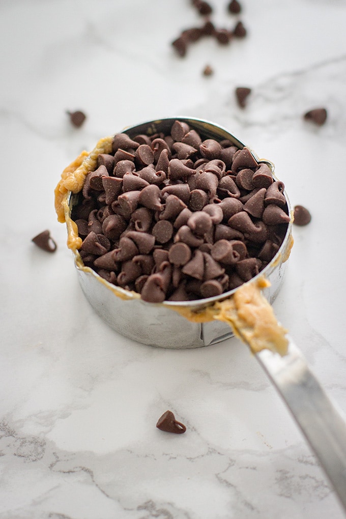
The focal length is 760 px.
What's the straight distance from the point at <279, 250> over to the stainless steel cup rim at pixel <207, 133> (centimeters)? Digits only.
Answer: 6.0
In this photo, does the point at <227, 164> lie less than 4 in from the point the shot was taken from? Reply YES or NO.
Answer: NO
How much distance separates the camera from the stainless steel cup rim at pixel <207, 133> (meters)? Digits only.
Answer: 0.276
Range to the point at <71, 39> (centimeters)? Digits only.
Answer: 33.2
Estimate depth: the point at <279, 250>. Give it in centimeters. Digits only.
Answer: 24.1
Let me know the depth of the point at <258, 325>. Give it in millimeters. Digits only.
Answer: 225
